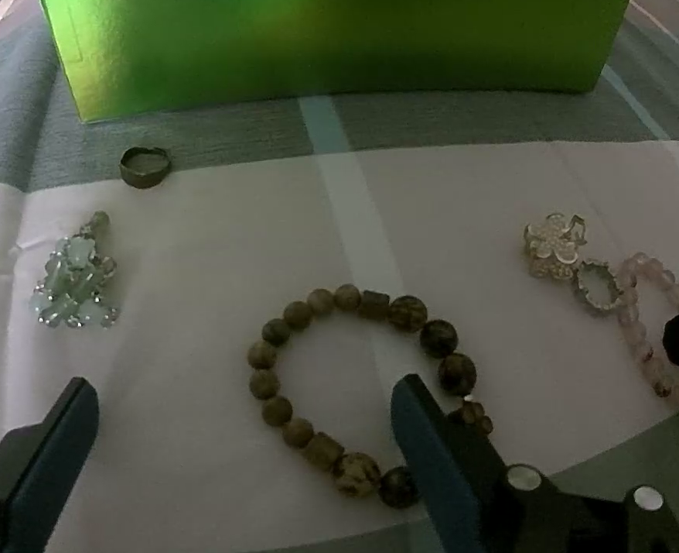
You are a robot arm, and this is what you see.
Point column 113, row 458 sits 10.8 centimetres from the camera.
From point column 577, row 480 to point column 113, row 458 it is 13.2 centimetres.
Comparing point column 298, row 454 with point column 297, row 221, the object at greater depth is point column 297, row 221.
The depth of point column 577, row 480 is 12.1 centimetres.
